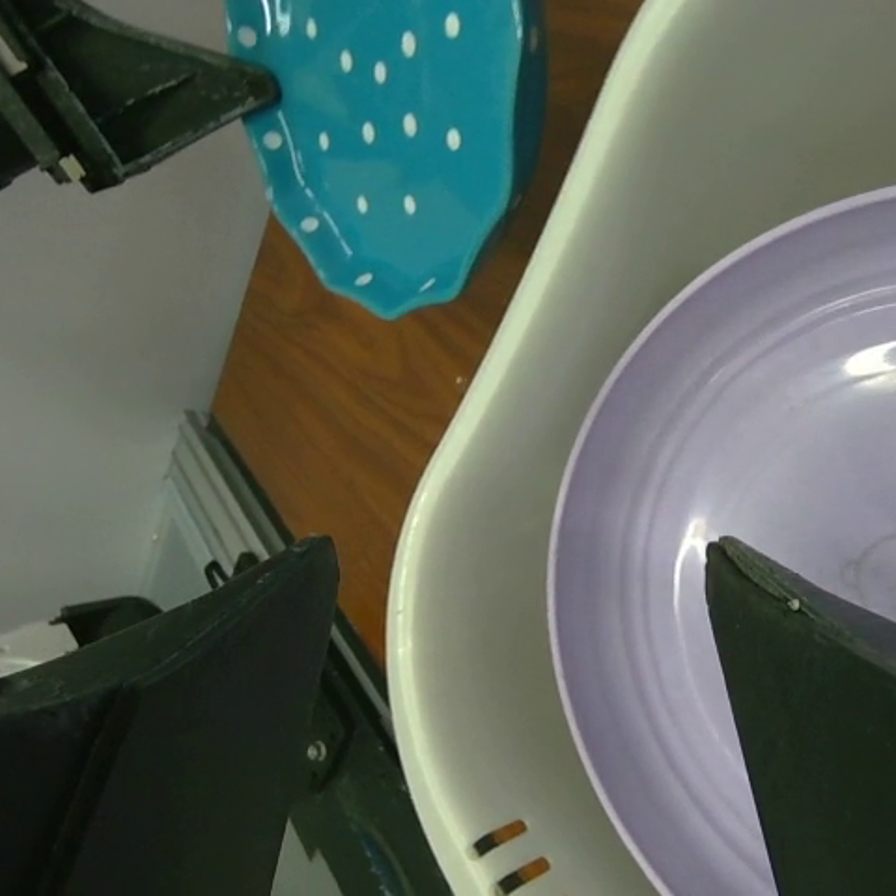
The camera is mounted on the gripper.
**If this photo were flipped top-to-bottom, on which side of centre would the lavender plate @ (868, 400) be: left or right?**
Right.

**Suppose a fan blew on the lavender plate @ (868, 400) from the side that faces the centre of the picture. Which way would it get pushed, right or left?**
Right.

